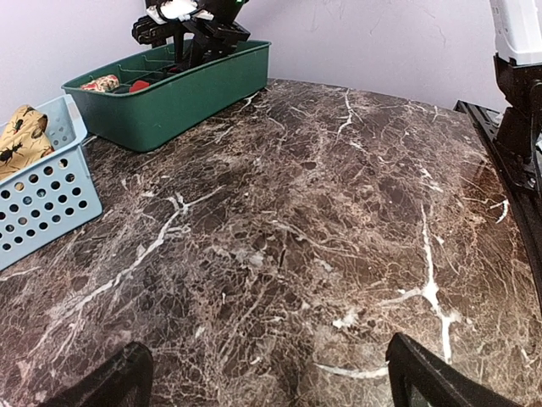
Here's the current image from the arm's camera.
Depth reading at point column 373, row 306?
approximately 17.9 cm

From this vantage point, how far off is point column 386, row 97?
approximately 47.7 cm

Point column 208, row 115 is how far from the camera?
approximately 40.2 cm

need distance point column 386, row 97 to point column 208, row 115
approximately 32.1 cm

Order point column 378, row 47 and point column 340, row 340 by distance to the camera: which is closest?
point column 340, row 340

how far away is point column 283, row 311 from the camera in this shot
approximately 18.1 cm

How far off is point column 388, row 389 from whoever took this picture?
approximately 13.5 cm

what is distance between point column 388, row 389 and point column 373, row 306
approximately 5.9 cm

